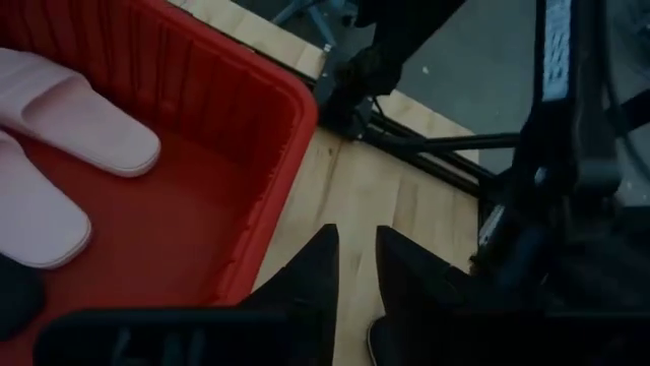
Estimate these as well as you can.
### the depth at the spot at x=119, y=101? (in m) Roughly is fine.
0.47 metres

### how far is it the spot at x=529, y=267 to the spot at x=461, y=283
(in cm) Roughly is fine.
26 centimetres

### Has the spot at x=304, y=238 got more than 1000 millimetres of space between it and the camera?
No

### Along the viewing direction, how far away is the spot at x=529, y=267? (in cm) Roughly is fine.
27 centimetres

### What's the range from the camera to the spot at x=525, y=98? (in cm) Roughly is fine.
299 centimetres

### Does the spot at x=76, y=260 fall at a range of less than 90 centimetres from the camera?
Yes

